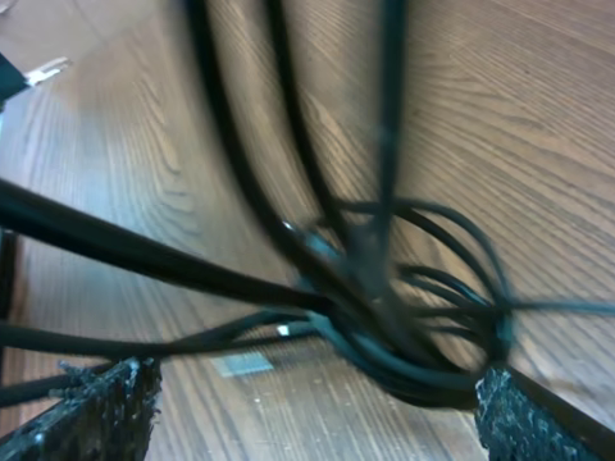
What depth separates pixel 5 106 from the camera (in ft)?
2.408

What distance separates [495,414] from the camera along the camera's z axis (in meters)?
0.087

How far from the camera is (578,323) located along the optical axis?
8.97 inches

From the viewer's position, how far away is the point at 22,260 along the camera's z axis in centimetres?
45.0

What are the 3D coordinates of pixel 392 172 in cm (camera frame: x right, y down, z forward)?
(7.0, -4.8, 33.9)

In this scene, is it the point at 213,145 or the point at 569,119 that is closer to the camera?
the point at 569,119

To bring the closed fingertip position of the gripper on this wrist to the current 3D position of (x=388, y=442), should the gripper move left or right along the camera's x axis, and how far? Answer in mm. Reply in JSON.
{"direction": "right", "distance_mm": 42}

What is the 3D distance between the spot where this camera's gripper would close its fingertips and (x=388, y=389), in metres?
0.167

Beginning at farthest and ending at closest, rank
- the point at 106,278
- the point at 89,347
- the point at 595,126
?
1. the point at 106,278
2. the point at 89,347
3. the point at 595,126

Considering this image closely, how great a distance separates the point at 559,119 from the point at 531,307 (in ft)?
0.528

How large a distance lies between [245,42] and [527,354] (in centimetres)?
50.6

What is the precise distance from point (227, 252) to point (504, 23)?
346 mm

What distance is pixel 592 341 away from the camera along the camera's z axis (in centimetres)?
22.0

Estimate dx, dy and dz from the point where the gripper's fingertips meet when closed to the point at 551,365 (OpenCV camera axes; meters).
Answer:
(0.130, 0.040, 0.126)

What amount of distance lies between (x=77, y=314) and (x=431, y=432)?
0.311 m

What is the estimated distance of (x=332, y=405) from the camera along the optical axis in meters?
0.251

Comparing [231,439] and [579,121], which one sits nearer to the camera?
[231,439]

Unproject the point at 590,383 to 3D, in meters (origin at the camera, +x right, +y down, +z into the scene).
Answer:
(0.148, 0.080, 0.210)

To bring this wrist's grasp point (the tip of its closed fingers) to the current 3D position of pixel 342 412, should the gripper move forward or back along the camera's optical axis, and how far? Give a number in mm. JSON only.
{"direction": "forward", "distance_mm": 152}

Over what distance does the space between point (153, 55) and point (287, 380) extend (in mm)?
567

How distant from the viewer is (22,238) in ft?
1.556

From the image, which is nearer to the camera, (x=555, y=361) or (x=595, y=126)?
(x=555, y=361)

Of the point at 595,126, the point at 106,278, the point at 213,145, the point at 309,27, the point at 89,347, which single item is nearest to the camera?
the point at 595,126

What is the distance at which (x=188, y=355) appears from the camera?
30.8cm

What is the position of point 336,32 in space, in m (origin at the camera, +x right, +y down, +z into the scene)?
(0.035, -0.238, 0.496)

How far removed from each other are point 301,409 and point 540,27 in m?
0.394

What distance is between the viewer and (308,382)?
26.5 centimetres
